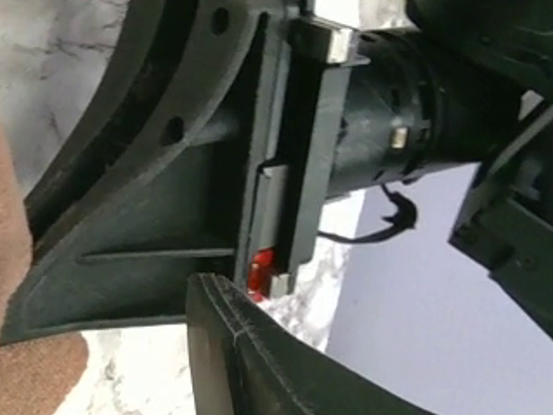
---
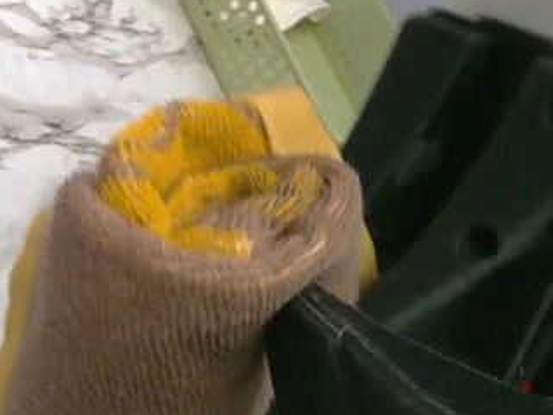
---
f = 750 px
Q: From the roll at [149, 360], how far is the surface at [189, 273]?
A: 17 mm.
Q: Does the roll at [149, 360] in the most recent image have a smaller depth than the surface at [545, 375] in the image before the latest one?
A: Yes.
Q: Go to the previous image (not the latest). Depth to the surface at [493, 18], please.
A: 251 mm.
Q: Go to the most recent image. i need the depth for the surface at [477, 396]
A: 92 mm.
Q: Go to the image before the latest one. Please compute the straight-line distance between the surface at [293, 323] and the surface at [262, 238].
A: 468 mm.
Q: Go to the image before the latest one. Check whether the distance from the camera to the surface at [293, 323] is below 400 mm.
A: No.
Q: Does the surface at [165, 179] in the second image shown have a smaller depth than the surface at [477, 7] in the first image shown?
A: Yes.
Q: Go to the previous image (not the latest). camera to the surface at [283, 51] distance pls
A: 212 mm.
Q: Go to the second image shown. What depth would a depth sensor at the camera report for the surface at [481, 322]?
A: 198 mm.
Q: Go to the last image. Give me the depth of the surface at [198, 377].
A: 125 mm.
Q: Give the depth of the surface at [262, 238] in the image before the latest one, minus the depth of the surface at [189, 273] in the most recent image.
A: 123 mm.
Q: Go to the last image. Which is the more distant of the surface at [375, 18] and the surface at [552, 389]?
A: The surface at [375, 18].
